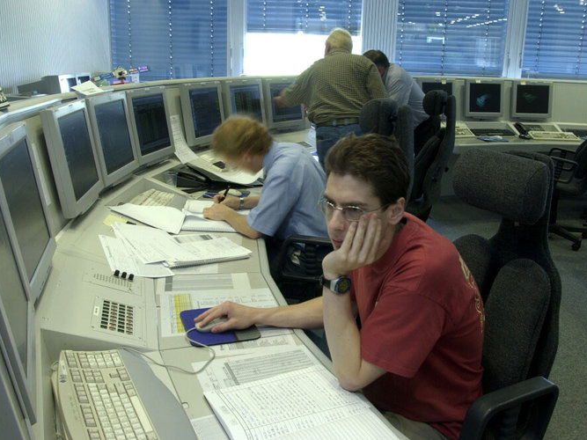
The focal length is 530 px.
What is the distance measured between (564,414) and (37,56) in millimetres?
4893

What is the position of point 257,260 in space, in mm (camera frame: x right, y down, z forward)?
(-117, 131, 1727)

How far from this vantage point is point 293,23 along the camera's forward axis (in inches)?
222

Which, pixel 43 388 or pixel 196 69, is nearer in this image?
pixel 43 388

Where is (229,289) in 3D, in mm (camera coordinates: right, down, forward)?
(-180, 194, 1486)

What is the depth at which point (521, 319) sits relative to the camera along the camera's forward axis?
1179 millimetres

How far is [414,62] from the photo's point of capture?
584 centimetres

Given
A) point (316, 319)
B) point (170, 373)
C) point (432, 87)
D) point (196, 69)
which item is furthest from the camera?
point (196, 69)

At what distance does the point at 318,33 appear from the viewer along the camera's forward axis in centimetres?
570

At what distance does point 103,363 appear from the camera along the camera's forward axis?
1031mm

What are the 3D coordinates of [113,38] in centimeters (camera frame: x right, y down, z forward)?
(-195, -197, 578)

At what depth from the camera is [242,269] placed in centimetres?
164

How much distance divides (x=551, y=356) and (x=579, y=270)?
8.46 ft

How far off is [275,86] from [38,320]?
2926 mm

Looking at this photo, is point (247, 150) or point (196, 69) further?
point (196, 69)

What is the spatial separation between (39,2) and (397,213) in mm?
4897

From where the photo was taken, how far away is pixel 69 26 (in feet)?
17.1

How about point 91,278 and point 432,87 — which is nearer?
point 91,278

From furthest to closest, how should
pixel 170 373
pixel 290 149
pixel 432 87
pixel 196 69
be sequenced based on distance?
pixel 196 69 > pixel 432 87 > pixel 290 149 > pixel 170 373

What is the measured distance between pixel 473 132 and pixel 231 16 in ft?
9.26

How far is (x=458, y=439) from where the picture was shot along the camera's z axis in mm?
1123

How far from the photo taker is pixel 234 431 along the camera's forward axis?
2.91 ft

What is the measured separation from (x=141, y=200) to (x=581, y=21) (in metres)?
5.70
